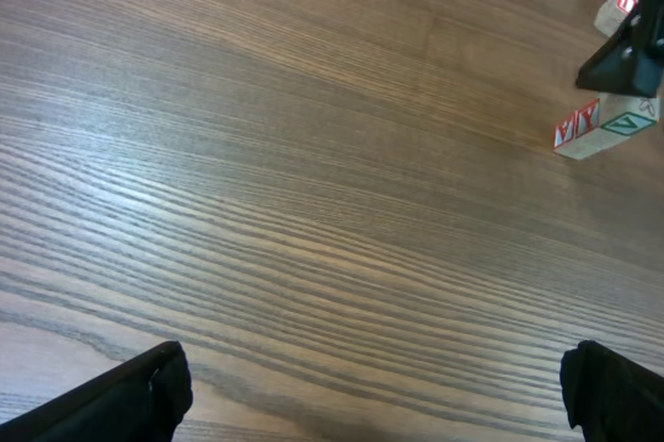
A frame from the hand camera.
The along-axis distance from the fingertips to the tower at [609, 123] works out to 24.3 cm.
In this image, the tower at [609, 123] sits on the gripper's right.
